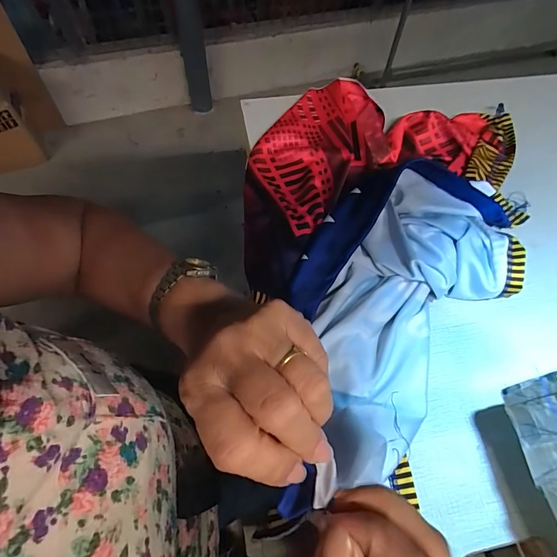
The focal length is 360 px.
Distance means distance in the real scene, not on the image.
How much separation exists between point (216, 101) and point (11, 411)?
66.92 inches

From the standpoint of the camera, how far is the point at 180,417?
372 mm

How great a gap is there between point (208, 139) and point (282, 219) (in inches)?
57.91

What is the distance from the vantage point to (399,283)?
32.3 cm

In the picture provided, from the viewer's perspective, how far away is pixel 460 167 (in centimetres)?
40.1

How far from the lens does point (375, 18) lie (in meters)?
1.611

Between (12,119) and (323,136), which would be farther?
(12,119)

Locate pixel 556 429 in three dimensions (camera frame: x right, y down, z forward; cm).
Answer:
(16.0, 8.7, 20.6)

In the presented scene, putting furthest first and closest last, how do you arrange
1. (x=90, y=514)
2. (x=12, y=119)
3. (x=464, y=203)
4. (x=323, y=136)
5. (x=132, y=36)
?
(x=132, y=36) → (x=12, y=119) → (x=323, y=136) → (x=464, y=203) → (x=90, y=514)

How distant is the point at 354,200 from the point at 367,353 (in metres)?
0.152

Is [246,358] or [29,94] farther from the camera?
[29,94]

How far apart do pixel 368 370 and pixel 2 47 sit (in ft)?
5.225

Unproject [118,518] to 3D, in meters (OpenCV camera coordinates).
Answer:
(-0.084, 0.126, 0.189)

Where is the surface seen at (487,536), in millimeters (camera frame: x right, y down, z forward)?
(146, 180, 251)

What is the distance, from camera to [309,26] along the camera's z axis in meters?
1.566

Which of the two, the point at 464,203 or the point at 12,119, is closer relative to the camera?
the point at 464,203

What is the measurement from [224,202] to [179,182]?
182 millimetres

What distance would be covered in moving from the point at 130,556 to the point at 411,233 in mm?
308

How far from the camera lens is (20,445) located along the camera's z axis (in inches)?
6.65

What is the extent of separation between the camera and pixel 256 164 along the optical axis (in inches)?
15.93

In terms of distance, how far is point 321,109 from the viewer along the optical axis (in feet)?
1.523

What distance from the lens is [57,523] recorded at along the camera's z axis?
0.167 metres

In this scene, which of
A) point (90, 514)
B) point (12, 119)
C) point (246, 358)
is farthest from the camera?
point (12, 119)
